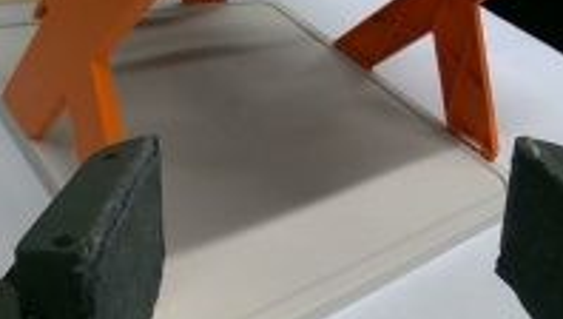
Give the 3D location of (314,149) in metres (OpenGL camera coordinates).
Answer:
(0.018, 0.006, -0.344)

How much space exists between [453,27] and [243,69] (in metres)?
0.133

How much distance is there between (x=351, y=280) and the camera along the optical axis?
0.888 feet

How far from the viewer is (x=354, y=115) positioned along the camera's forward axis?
15.08 inches

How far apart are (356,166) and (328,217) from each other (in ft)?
0.160

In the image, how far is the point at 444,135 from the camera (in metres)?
0.390

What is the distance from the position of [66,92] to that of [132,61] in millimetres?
138

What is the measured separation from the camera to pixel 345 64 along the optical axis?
43.6cm

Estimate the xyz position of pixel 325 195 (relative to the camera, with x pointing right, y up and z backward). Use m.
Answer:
(0.022, -0.018, -0.315)

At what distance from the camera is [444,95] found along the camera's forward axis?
0.389m

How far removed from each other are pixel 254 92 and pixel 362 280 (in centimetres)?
14.8

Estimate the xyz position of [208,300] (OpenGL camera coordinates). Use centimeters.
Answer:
(-2.8, -5.5, -24.5)

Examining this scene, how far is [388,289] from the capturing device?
0.940 feet

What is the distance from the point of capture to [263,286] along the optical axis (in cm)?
25.8

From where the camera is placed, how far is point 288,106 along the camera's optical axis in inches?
14.68

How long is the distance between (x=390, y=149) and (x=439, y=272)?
0.279 feet

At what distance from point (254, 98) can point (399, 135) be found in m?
0.091

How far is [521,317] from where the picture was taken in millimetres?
292
